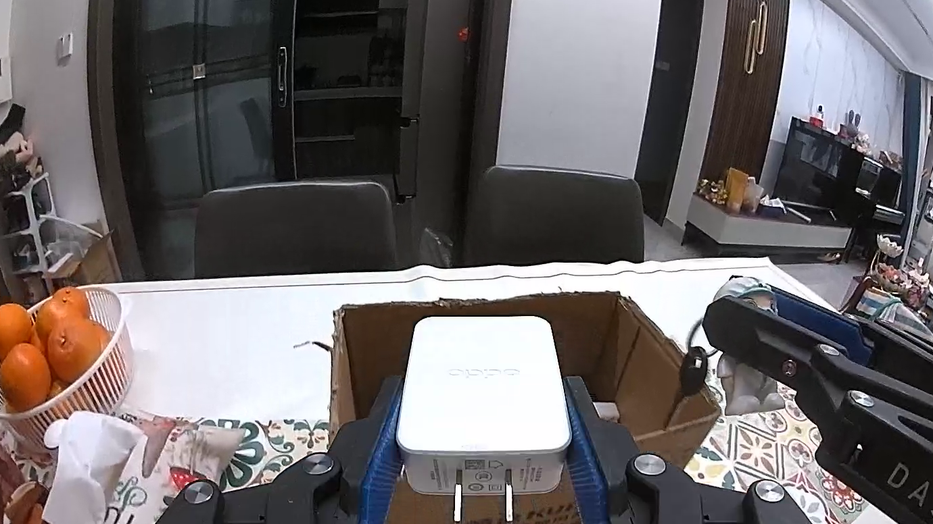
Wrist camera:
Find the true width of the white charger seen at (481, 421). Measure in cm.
4.2cm wide.
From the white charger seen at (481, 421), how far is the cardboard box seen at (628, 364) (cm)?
It's about 26.7cm.
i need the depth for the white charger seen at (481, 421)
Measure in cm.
About 9.7cm from the camera.
